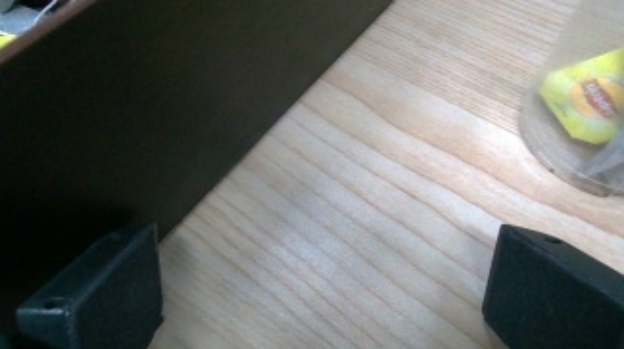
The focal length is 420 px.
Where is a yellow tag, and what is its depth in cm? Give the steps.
Pixel: (582, 91)
Endpoints: (582, 62), (609, 139)
Size in pixels = √((609 - 582)² + (139 - 62)²) = 82 px
Physical size ≈ 2.1 cm
Distance = focal length × physical size / size in pixels = 420 × 2.1 / 82 = 10.8 cm
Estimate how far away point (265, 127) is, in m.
0.124
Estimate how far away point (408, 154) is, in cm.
12.3
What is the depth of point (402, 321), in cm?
10.0
